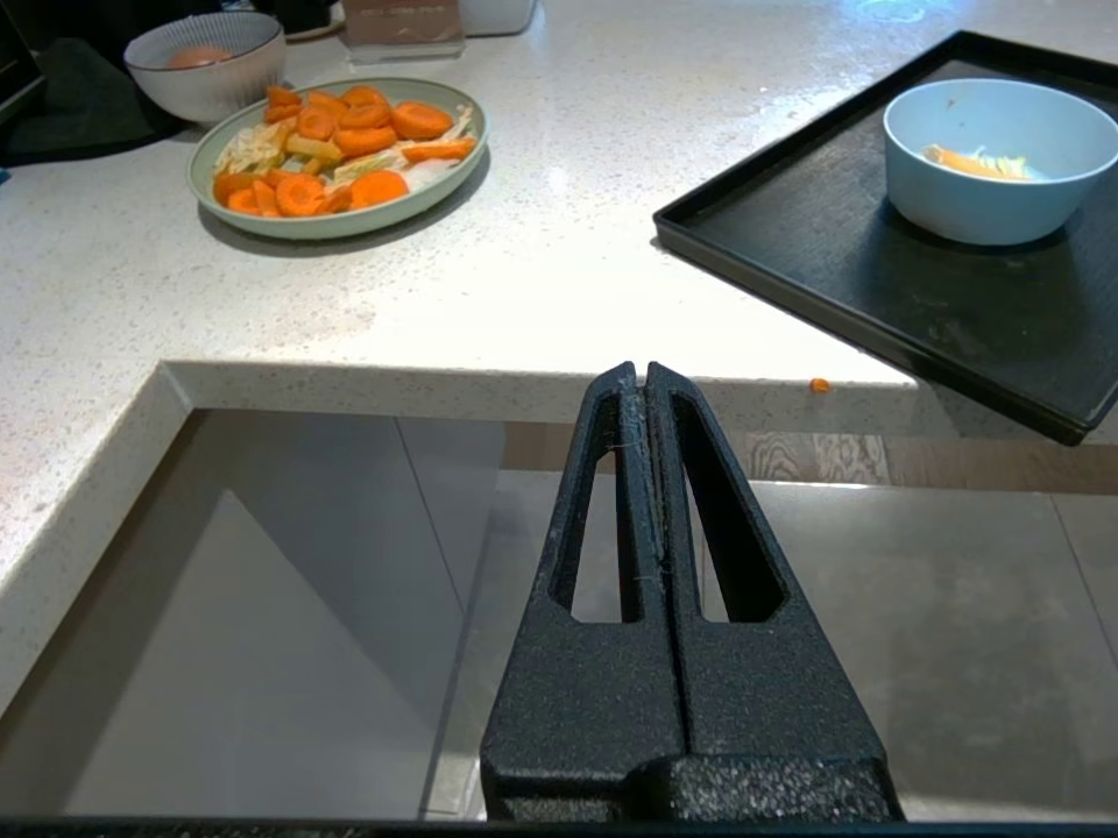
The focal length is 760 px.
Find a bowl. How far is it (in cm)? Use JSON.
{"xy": [1002, 118], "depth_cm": 44.6}
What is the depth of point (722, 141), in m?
0.524
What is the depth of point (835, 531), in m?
1.236
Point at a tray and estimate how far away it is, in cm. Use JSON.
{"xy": [1027, 324], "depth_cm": 37.8}
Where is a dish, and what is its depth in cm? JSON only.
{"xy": [256, 149], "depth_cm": 50.6}
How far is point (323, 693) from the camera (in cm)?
63.0
